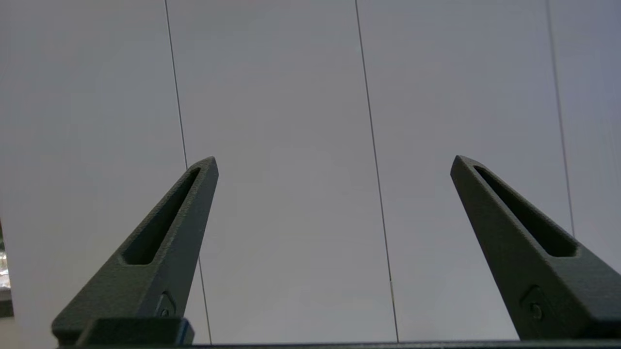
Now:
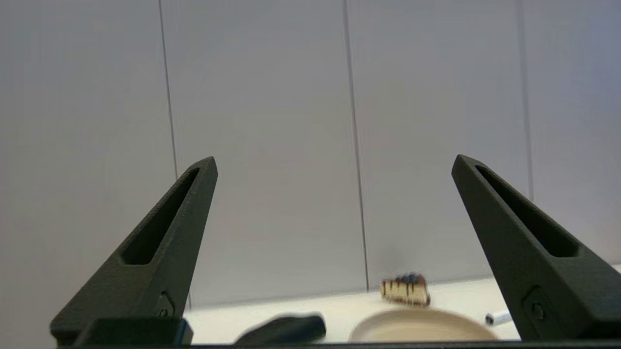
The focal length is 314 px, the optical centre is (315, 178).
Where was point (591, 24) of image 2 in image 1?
out of view
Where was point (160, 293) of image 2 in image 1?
on the gripper
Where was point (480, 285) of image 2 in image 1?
out of view
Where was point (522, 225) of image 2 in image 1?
on the gripper
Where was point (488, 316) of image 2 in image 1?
out of view
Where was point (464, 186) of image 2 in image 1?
on the gripper
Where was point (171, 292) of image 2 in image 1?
on the gripper
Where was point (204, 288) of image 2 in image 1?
out of view
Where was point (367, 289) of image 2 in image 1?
out of view
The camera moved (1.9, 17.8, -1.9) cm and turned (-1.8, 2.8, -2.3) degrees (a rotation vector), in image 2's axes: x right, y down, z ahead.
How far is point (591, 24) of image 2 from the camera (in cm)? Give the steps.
Same point in image 1: out of view, so can't triangulate
Estimated depth ≈ 67.2 cm
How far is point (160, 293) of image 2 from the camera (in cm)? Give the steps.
Same point in image 1: it moves with the camera, so can't triangulate
Estimated depth ≈ 7.2 cm
